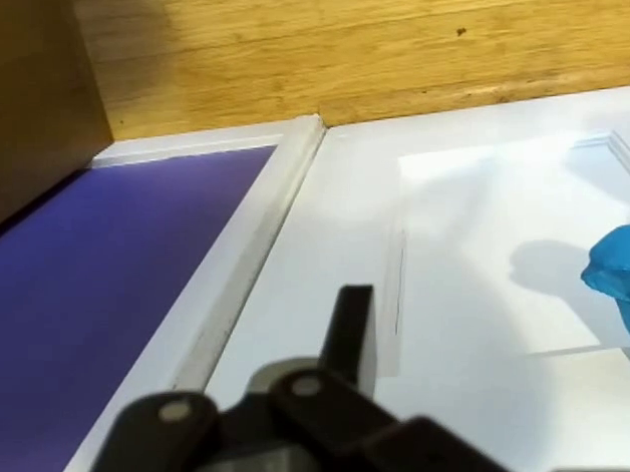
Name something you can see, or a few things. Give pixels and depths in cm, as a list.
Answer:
- wooden floor (489, 15): 116.4 cm

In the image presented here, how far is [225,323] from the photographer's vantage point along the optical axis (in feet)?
2.101

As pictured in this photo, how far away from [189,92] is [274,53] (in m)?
0.161

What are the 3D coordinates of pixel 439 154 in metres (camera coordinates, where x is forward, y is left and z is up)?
(1.027, -0.177, 0.115)

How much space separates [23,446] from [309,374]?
472mm

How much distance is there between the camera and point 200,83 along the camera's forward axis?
4.181 feet

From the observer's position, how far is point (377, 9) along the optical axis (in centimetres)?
118.5

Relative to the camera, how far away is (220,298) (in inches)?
25.94

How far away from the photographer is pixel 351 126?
124.5 centimetres

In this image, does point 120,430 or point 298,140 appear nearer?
point 120,430

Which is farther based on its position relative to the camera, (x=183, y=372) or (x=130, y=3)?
(x=130, y=3)

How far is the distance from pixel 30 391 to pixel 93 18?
0.810 metres

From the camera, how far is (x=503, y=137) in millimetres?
1027

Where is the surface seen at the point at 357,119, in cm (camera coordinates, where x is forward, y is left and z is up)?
(126.6, -7.5, 20.0)

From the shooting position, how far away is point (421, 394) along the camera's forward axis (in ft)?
1.581

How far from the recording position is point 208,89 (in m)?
1.278

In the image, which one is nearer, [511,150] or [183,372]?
[183,372]

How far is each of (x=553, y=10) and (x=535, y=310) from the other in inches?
29.07
